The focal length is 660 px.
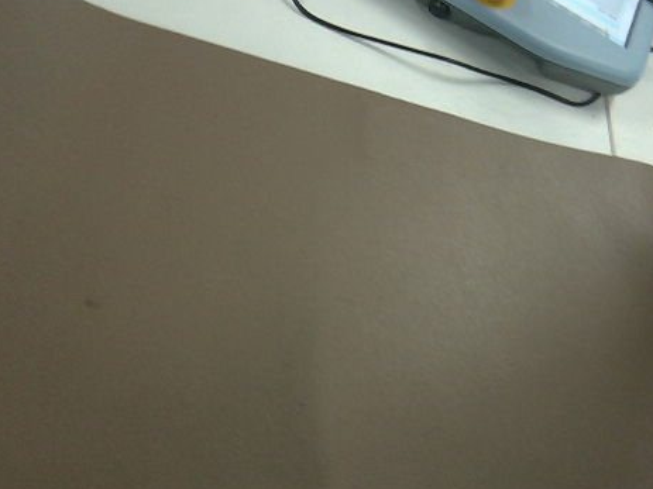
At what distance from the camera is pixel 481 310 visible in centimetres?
24.2

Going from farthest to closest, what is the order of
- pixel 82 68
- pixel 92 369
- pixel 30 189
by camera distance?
pixel 82 68 → pixel 30 189 → pixel 92 369

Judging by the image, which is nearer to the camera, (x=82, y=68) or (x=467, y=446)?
(x=467, y=446)

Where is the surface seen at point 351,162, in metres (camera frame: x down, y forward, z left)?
(-0.032, 0.258, -0.010)

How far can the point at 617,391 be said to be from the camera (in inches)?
9.46

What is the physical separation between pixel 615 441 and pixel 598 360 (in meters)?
0.030

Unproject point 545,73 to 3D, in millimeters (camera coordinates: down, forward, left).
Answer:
(-124, 465, -159)

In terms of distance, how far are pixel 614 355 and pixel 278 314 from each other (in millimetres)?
131

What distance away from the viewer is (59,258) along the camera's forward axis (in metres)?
0.212

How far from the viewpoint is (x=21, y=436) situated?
18.7 cm

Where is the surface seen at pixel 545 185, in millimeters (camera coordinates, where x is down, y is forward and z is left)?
(-26, 278, -95)

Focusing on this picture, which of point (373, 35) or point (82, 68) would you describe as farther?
point (373, 35)

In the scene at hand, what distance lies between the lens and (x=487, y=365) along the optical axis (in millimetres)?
232

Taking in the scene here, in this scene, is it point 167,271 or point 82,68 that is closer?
point 167,271

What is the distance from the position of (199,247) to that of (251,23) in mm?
244

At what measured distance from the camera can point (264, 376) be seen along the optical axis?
21.1 cm

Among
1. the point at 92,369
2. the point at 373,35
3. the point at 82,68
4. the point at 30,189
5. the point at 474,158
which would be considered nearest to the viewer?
the point at 92,369

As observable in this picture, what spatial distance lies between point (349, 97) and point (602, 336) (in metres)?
0.140

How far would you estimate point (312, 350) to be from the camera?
0.718ft

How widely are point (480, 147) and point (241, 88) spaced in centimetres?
10.3

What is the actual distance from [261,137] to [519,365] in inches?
5.06

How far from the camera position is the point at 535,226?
10.50 inches

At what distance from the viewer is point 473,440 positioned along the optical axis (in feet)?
0.716
